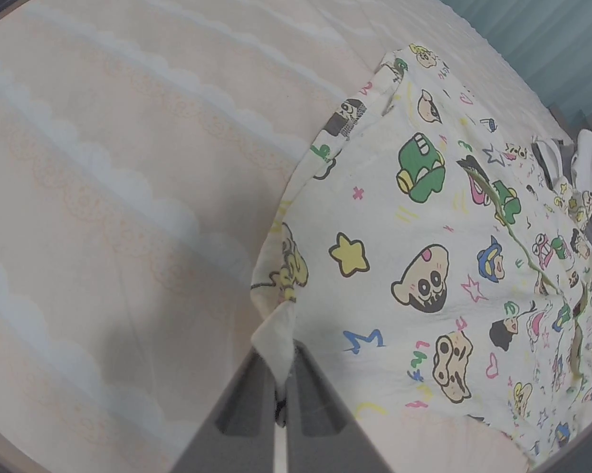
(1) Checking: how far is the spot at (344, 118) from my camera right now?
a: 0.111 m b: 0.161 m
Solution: b
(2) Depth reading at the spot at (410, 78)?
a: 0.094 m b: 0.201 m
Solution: b
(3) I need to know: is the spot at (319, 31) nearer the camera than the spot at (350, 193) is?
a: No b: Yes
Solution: a
